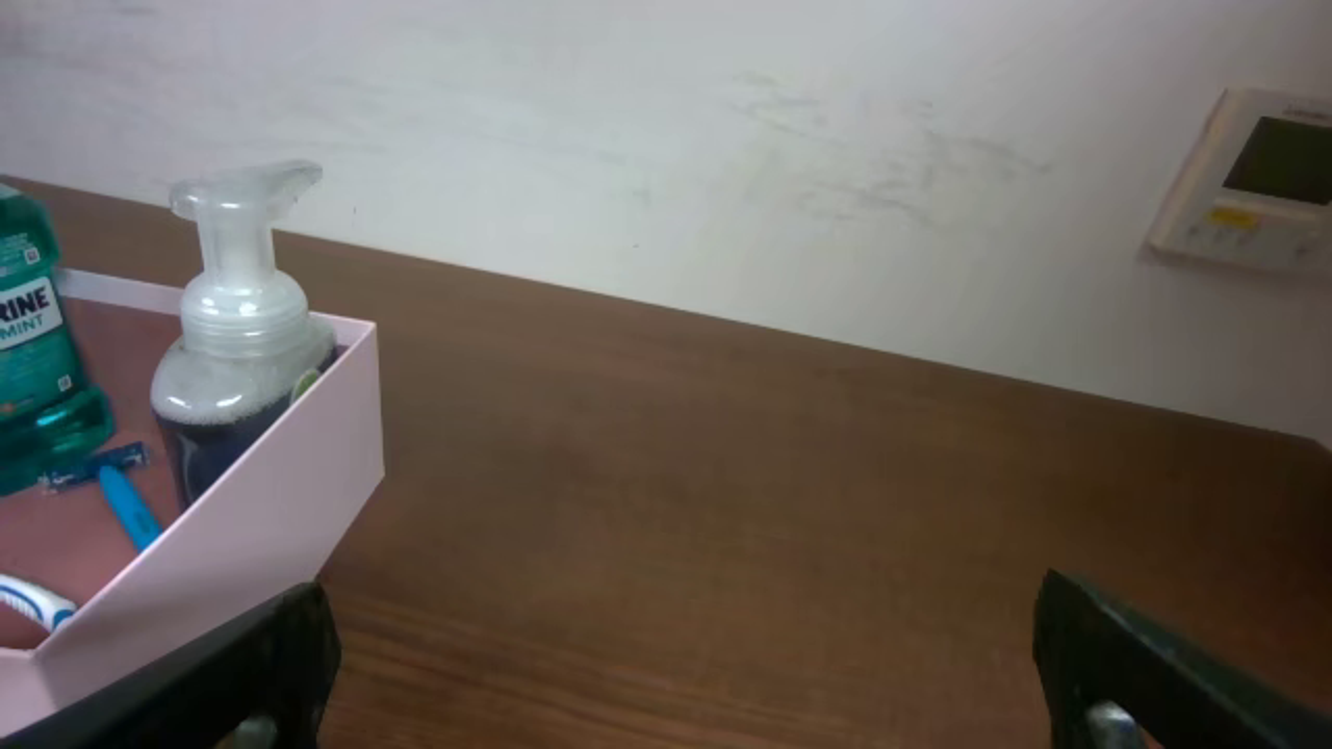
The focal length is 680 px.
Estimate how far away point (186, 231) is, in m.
0.61
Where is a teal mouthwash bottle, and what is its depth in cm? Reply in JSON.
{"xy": [57, 425], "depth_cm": 32.3}
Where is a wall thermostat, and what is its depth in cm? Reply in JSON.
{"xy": [1245, 215], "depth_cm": 53.2}
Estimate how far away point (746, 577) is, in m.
0.35
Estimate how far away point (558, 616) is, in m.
0.31
